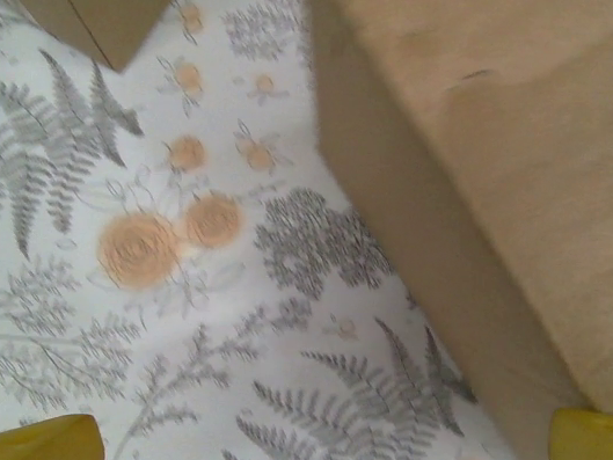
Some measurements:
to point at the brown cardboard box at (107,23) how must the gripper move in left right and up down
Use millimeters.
left: 101mm and up: 83mm
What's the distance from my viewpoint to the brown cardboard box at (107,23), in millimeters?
211mm
